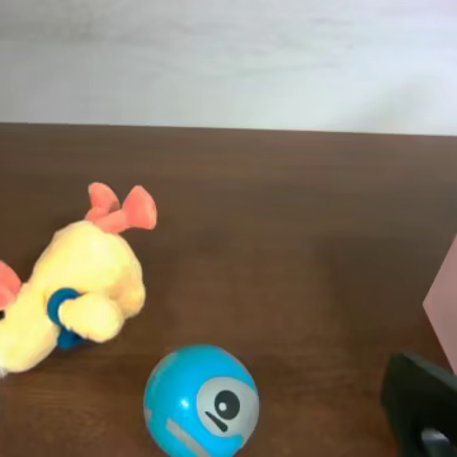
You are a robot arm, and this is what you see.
Prompt: Direction check: does moving the yellow plush duck at x=70, y=306 to the blue ball at x=199, y=406 mean going left or right in the image?
Response: right

Prompt: Gripper should back off from the blue ball at x=199, y=406. Down or up in the image?
Response: up

Prompt: vertically in the picture, does the yellow plush duck at x=70, y=306 go down or up to reach the blue ball at x=199, y=406?
Response: down

